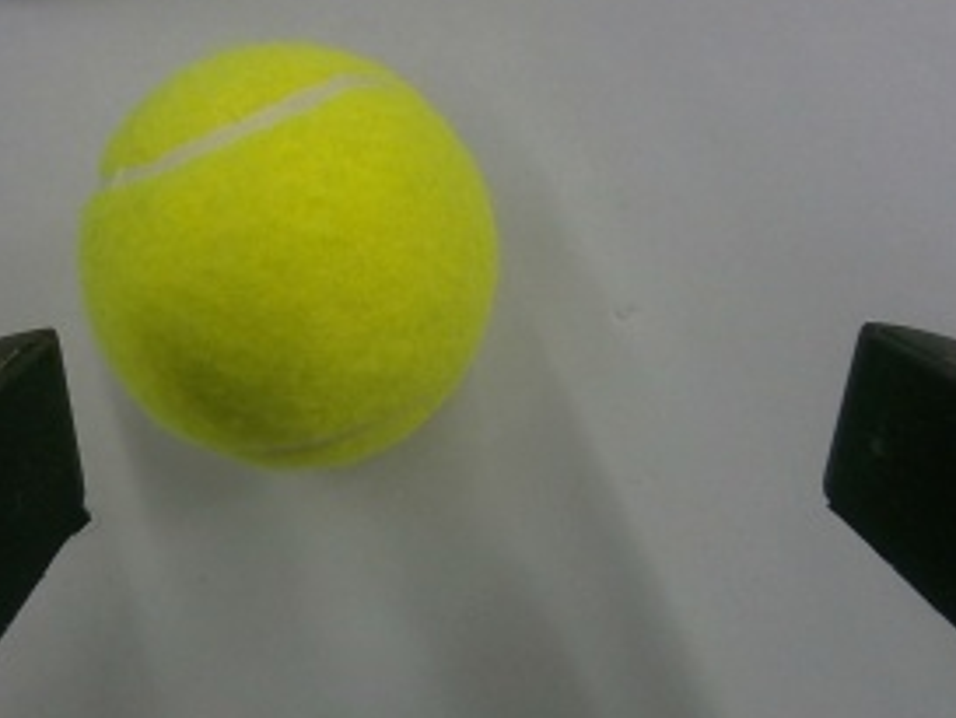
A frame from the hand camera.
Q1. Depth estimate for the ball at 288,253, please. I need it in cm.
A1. 9.5 cm

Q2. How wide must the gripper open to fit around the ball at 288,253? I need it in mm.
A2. 58 mm

